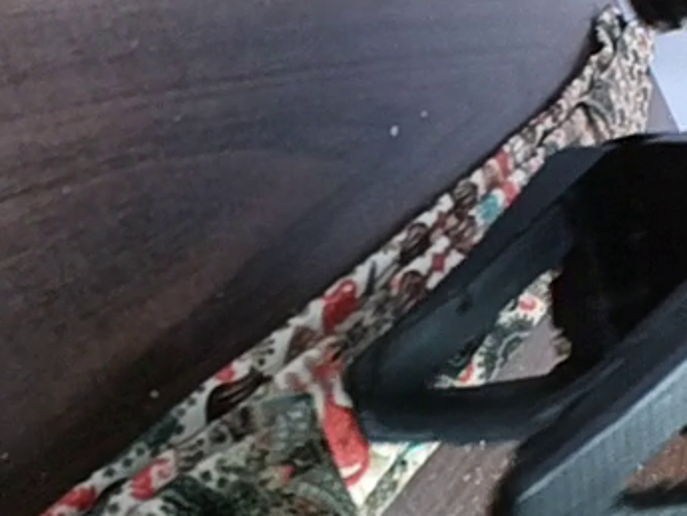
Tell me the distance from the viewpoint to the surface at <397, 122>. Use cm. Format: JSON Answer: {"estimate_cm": 20.6}
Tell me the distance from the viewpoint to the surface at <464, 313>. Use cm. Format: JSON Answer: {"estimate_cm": 11.9}
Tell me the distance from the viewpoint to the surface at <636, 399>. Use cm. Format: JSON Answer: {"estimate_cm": 7.1}
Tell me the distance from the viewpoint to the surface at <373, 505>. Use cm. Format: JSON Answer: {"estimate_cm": 14.5}
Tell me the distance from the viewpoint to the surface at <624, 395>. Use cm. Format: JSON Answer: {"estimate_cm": 7.2}
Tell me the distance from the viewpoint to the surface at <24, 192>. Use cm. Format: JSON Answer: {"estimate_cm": 11.2}
